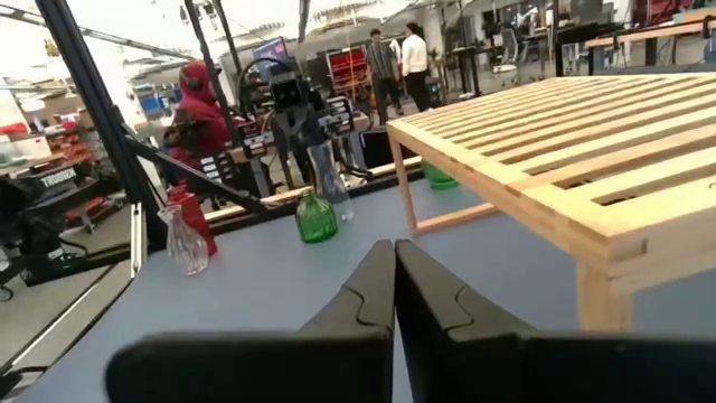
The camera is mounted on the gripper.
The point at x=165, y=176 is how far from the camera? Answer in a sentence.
From where the picture was taken, the point at x=165, y=176 is about 77.0 cm away.
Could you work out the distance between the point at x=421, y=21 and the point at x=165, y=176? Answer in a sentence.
The direct distance between the point at x=421, y=21 and the point at x=165, y=176 works out to 385.3 cm.
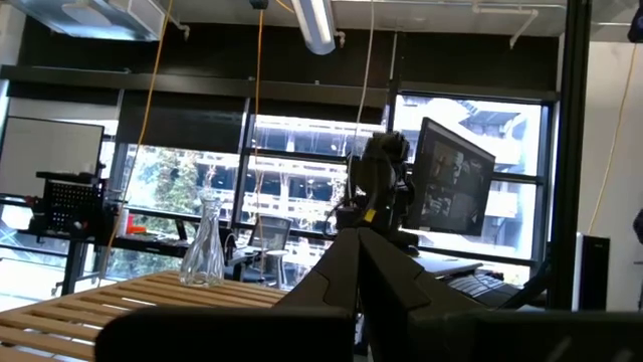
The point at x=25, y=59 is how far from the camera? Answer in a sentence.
From where the picture was taken, the point at x=25, y=59 is about 355.4 cm away.
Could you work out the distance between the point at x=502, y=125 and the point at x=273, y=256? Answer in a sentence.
The direct distance between the point at x=502, y=125 and the point at x=273, y=256 works out to 261.6 cm.
